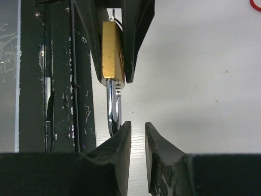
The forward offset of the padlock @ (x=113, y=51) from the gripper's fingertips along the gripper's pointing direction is 0.018 m.
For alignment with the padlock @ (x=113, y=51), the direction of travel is left.
